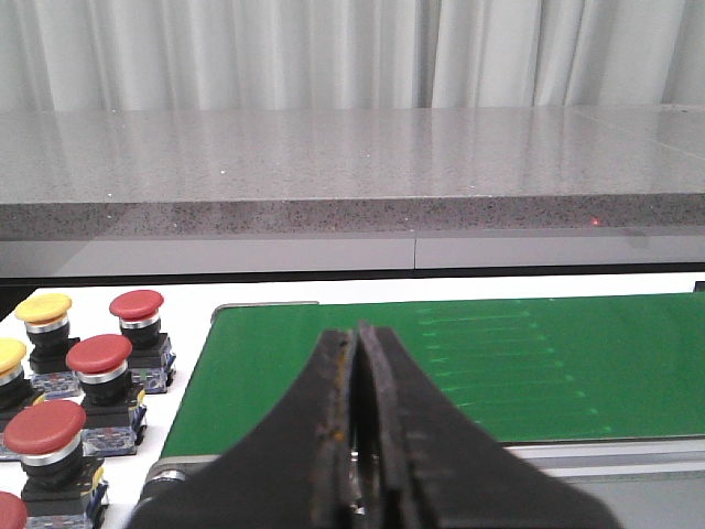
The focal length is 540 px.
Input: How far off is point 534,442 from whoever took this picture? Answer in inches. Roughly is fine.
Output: 11 in.
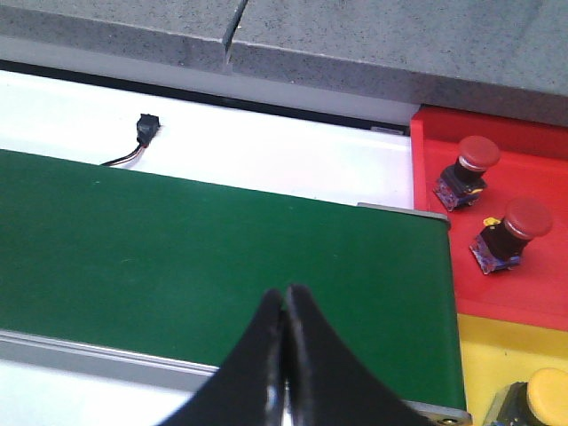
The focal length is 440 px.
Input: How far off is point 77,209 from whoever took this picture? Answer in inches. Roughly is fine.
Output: 14 in.
